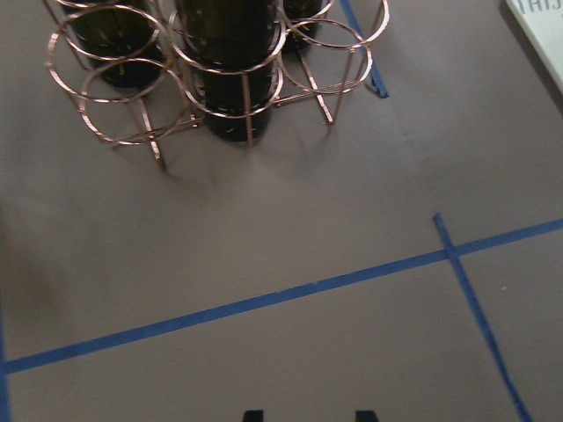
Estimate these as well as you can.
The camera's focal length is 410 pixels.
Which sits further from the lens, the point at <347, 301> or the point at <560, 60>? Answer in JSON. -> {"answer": "point at <560, 60>"}
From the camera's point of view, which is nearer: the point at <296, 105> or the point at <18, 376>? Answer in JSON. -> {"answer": "point at <18, 376>"}
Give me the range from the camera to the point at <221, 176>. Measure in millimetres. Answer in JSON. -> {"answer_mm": 392}
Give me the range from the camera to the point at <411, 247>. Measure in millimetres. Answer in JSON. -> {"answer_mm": 381}
